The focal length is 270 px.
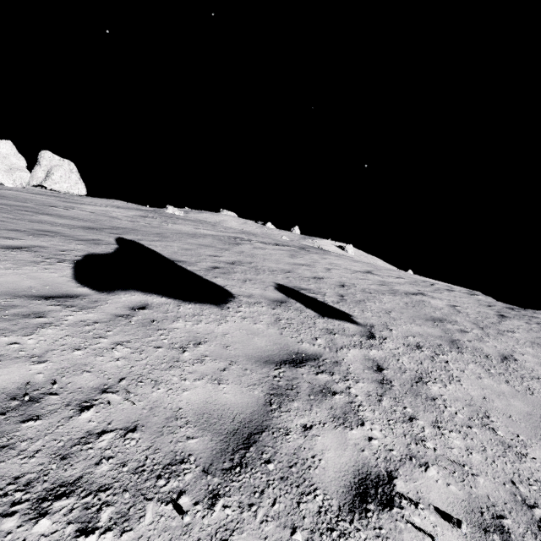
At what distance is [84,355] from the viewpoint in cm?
318

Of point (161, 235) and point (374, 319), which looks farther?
point (161, 235)

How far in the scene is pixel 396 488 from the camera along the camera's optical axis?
2.36m

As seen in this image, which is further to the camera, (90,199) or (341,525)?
(90,199)

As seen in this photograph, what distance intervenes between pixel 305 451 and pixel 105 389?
6.81ft

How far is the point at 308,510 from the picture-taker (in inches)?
79.6

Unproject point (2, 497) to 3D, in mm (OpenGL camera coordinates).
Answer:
(-1692, -1436, -1711)

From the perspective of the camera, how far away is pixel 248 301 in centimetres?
616

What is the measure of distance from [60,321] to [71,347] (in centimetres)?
72

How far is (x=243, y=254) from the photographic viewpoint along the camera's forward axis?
477 inches

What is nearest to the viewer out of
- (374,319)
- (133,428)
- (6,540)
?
(6,540)

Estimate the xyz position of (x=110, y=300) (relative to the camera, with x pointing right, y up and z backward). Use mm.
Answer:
(-2787, -522, -4707)

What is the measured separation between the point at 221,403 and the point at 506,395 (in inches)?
183

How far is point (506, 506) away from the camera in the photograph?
241cm

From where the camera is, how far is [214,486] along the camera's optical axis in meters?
2.05

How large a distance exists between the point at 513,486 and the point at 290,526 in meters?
2.37

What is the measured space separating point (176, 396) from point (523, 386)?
19.3ft

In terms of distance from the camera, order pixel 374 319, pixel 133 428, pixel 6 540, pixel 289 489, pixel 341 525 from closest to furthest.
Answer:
pixel 6 540 < pixel 341 525 < pixel 289 489 < pixel 133 428 < pixel 374 319

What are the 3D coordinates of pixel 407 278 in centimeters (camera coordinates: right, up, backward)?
(761, -45, -1507)

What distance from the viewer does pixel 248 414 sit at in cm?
283

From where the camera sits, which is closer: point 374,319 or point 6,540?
point 6,540

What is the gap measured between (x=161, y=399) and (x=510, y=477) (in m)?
3.64

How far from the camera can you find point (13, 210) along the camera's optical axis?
1072cm
